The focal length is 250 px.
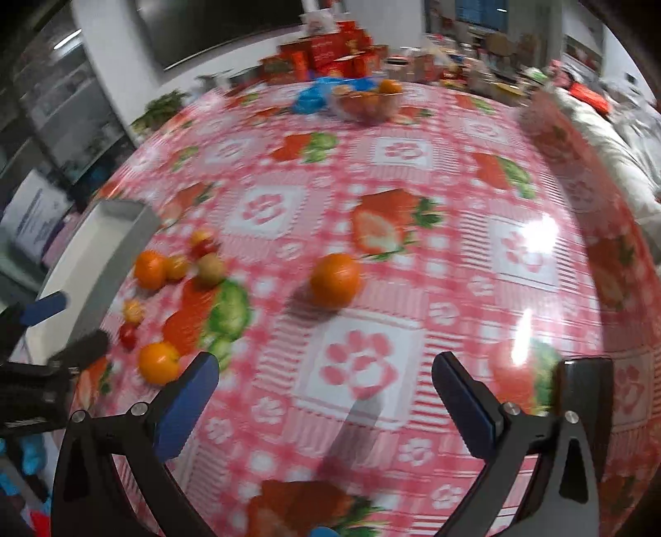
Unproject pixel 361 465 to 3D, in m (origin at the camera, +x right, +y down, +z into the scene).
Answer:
(0.023, 0.110, 0.122)

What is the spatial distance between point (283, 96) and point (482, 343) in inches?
22.55

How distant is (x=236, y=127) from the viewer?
38.8 centimetres

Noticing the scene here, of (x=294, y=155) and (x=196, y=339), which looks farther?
(x=294, y=155)

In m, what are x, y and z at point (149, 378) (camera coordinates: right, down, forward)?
(-0.131, 0.072, 0.147)

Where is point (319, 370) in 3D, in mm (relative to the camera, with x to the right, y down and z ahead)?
(-3, 57, 158)

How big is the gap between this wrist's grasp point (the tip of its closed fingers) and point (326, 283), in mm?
44

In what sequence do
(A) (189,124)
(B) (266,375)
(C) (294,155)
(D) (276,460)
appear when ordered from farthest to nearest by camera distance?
1. (A) (189,124)
2. (C) (294,155)
3. (B) (266,375)
4. (D) (276,460)

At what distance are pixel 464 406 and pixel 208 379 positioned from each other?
104mm

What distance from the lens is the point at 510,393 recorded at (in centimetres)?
12.4

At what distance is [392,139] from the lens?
283 millimetres

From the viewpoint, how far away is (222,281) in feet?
0.679

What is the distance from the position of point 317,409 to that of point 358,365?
0.039 meters

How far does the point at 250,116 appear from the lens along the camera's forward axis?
0.405m

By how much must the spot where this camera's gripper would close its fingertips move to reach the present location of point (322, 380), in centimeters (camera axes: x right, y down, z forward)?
(-0.2, 2.6, 2.5)

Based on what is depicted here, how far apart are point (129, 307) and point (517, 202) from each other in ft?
1.324

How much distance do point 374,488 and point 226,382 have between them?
0.402 ft

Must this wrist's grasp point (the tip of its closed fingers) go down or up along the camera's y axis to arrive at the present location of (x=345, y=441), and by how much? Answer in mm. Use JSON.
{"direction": "down", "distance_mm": 60}

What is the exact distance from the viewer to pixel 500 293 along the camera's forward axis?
0.161 metres

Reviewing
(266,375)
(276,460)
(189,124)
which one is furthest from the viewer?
(189,124)

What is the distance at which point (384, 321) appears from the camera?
0.550 ft

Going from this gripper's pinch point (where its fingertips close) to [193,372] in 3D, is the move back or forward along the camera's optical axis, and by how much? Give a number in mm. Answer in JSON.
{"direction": "back", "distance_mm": 42}

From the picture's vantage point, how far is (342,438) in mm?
133

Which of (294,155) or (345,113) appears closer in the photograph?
(294,155)

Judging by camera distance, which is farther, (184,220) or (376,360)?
(184,220)

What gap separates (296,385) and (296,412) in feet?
0.061

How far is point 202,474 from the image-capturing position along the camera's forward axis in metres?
0.127
